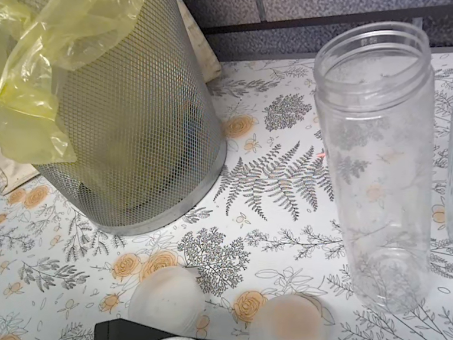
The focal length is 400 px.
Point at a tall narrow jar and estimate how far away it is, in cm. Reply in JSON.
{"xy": [372, 64], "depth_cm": 19.8}
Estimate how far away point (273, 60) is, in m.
0.562
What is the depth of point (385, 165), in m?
0.202
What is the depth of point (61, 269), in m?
0.437
